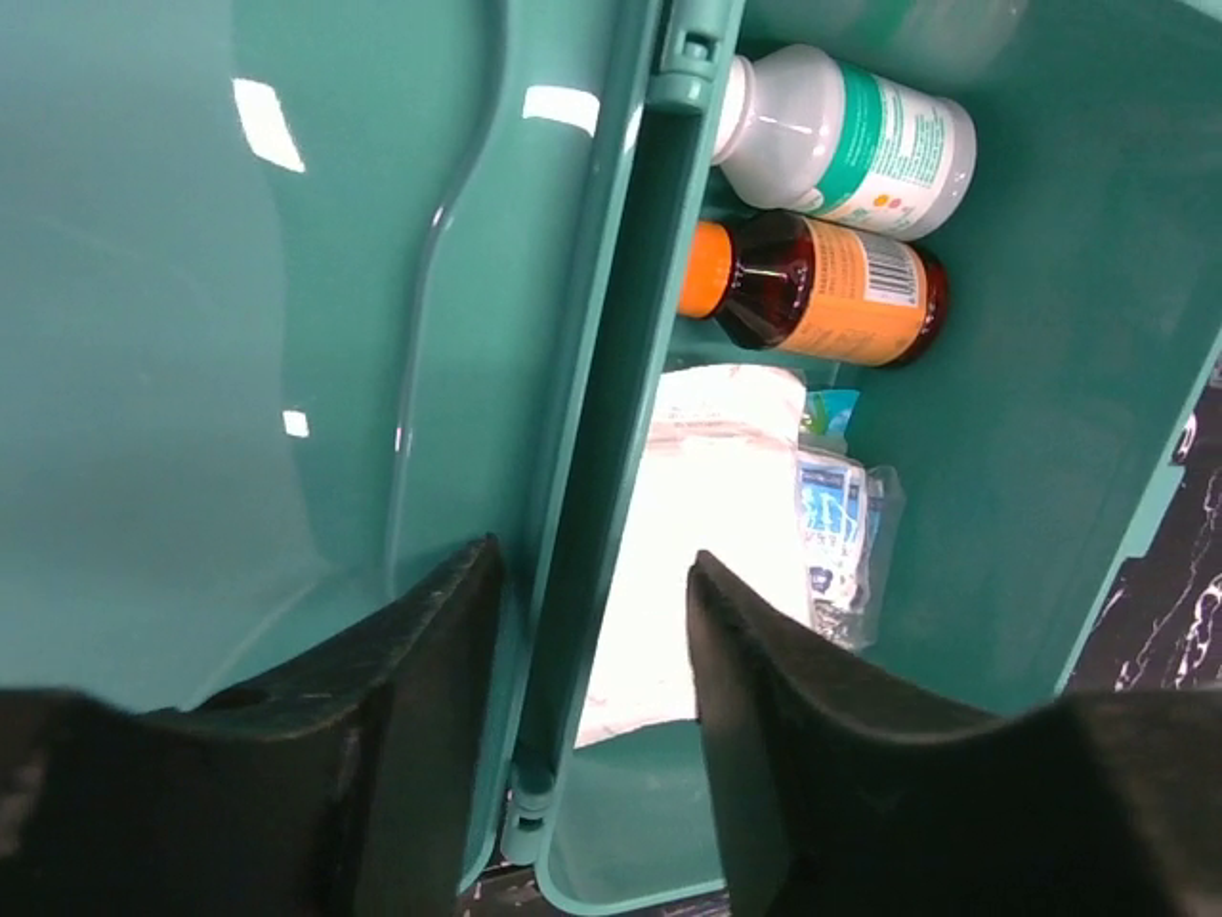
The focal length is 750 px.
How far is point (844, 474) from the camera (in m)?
0.256
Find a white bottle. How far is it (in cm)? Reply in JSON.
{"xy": [821, 138], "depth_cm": 20.8}
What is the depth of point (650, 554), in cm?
21.4
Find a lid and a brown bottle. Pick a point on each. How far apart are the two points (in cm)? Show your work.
Lid: at (711, 262), depth ~ 21.9 cm
Brown bottle: at (795, 285), depth ~ 22.4 cm
Offset in the image plane ~ 2.7 cm
Depth offset = 22.4 - 21.9 = 0.5 cm
Total distance = sqrt(offset in the image plane**2 + depth offset**2) = sqrt(2.7**2 + 0.5**2) = 2.7 cm
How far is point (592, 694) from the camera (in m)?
0.209
